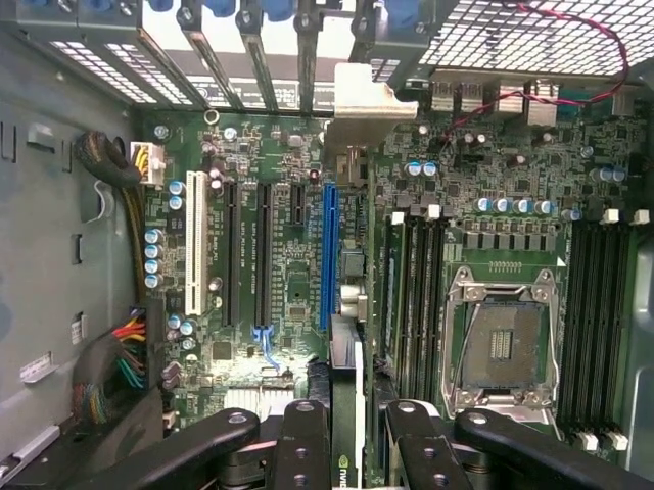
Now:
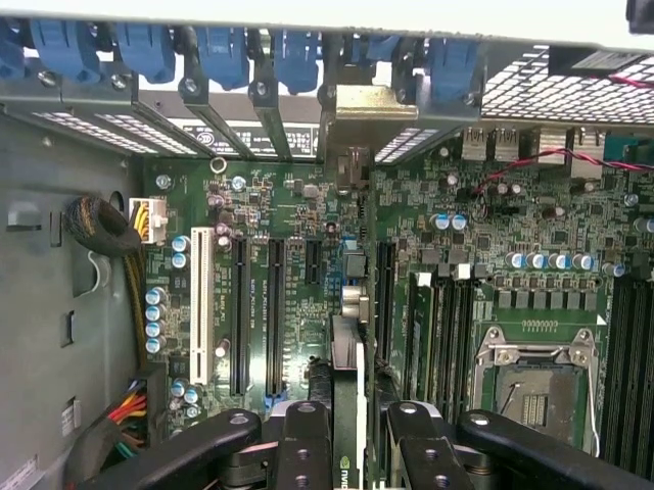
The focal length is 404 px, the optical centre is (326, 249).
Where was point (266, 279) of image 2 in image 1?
[255, 221]
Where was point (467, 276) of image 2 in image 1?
[437, 215]
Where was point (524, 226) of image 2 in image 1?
[490, 174]
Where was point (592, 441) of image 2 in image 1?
[553, 373]
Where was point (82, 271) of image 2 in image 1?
[88, 203]
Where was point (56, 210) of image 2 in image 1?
[67, 140]
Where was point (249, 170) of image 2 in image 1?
[240, 122]
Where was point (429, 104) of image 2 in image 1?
[387, 32]
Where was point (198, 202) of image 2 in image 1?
[193, 152]
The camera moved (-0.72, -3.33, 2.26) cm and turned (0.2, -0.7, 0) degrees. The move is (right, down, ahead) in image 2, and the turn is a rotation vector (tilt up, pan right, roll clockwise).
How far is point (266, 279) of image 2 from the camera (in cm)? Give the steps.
Same point in image 1: (255, 221)
Lens distortion: small
Without the rotation = (255, 221) rotated by (-0.2, 0.7, 0) degrees = (260, 222)
Disparity in y = 222 - 279 = -57 px
Pixels from centre = 222 - 249 = -27 px
Depth = (focal length * move down - pixels from centre * move ahead) / disparity = (404 * (-3.33) - (-27) * 2.26) / (-57) = (-1345.32 - (-61.02)) / (-57) = -1284.3 / (-57) = 22.5 cm
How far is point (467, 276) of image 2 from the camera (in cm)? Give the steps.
Same point in image 1: (437, 215)
Lens distortion: small
Without the rotation = (437, 215) rotated by (-0.2, 0.7, 0) degrees = (442, 216)
Disparity in y = 216 - 276 = -60 px
Pixels from centre = 216 - 249 = -33 px
Depth = (focal length * move down - pixels from centre * move ahead) / disparity = (404 * (-3.33) - (-33) * 2.26) / (-60) = (-1345.32 - (-74.58)) / (-60) = -1270.74 / (-60) = 21.2 cm
